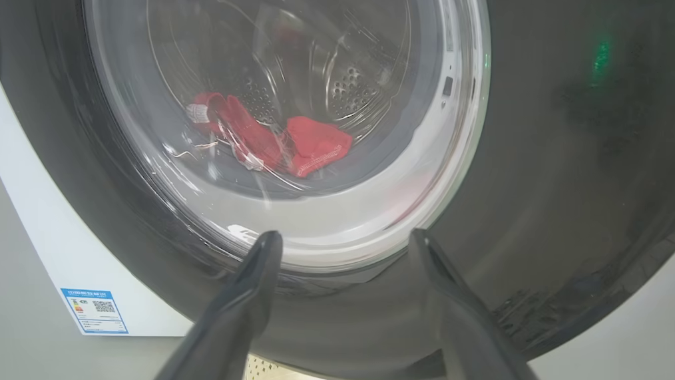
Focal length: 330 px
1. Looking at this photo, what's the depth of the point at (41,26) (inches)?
Roughly 9.5 inches from the viewpoint.
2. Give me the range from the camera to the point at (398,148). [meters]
That's 0.393 meters.
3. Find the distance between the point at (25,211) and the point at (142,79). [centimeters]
21.2 centimeters or so.
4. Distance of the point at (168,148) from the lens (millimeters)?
Roughly 365 millimeters.
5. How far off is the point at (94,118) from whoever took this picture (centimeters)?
I'd estimate 29.8 centimeters.
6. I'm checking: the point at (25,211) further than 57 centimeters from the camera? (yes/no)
no
